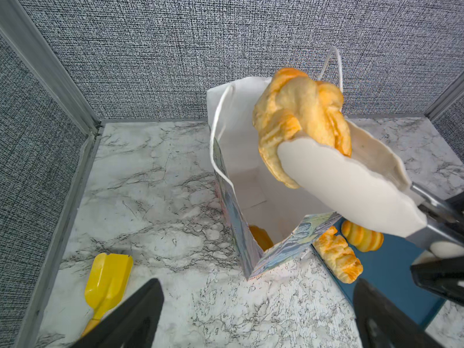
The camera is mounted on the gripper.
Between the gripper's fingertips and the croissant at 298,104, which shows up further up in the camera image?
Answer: In the camera image, the croissant at 298,104 appears further up.
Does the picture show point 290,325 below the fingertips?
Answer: Yes.
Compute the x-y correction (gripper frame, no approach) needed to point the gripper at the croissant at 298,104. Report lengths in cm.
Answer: The gripper should go 2.9 cm right and 7.2 cm up.
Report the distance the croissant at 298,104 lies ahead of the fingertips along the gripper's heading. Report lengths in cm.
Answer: 6.7 cm along the approach axis.
